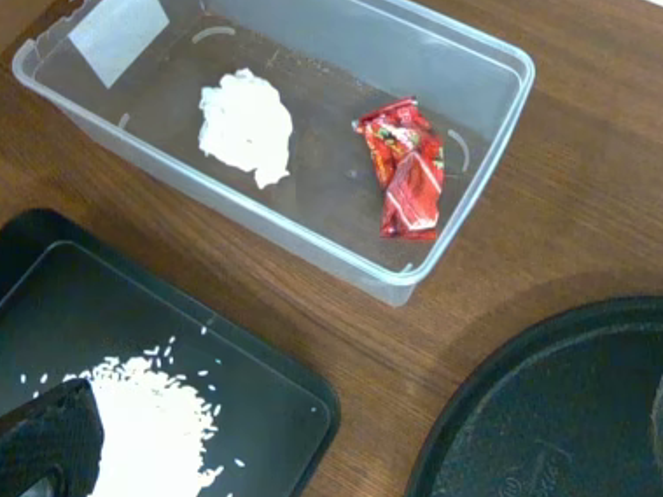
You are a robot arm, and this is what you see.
### What forward distance along the gripper's axis separates the fingertips from the red wrapper? Give it in inches.
13.1

### Please report the distance between the fingertips and the shallow black tray at [51, 307]. Give it in inches.
15.2

### Which way should I jog the tool to line it up with the red wrapper, left or right?
right

